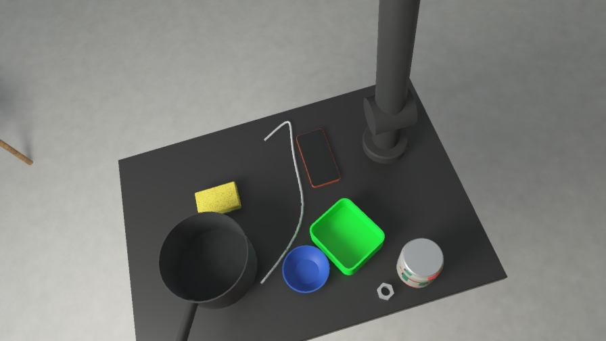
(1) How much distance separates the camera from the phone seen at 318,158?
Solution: ~113.0 cm
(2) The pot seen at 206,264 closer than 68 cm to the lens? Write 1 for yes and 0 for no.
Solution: 0
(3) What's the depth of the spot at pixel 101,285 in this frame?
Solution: ~202.2 cm
